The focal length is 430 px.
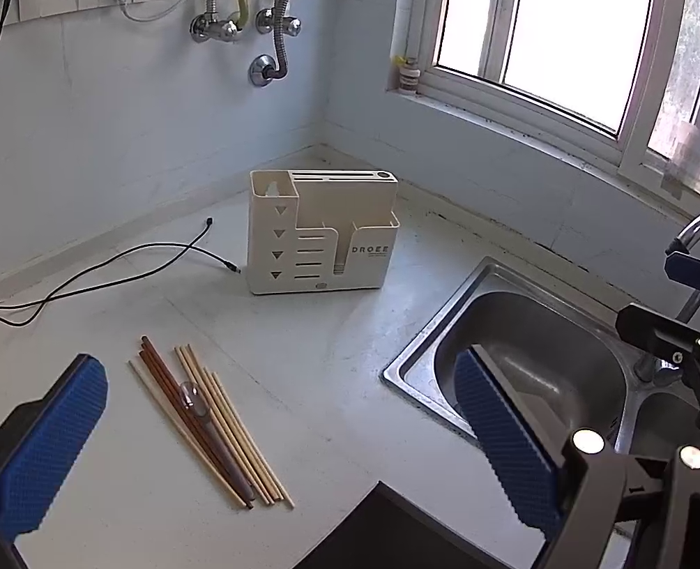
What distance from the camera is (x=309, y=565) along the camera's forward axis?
374 millimetres

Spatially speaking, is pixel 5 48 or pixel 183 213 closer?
pixel 5 48

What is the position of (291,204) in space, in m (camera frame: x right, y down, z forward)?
(-0.075, -0.103, 0.541)

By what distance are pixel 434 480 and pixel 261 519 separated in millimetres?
197

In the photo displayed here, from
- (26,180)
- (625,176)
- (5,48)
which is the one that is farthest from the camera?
(625,176)

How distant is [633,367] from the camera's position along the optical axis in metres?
0.642

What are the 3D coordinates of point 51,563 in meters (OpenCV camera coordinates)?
(-0.275, 0.292, 0.279)

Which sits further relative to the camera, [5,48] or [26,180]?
[26,180]

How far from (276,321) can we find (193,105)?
39.8 cm

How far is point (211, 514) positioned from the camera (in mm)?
378

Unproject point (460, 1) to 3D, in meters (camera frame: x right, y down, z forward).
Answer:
(0.259, -0.581, 0.742)

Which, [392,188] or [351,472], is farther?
[392,188]

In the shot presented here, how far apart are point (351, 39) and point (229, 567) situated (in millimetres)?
953

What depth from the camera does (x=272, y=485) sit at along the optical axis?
41.3 cm

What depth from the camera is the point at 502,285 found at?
2.492 ft

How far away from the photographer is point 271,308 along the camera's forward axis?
2.031 ft

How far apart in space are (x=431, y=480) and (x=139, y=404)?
0.354 metres

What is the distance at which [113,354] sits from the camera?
49.9 centimetres

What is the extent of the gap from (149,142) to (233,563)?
62.3 cm

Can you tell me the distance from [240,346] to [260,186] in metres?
0.224

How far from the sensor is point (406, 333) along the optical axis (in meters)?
0.625

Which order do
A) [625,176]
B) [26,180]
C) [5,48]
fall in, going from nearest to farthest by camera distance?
[5,48], [26,180], [625,176]

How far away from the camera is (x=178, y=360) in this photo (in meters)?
0.516
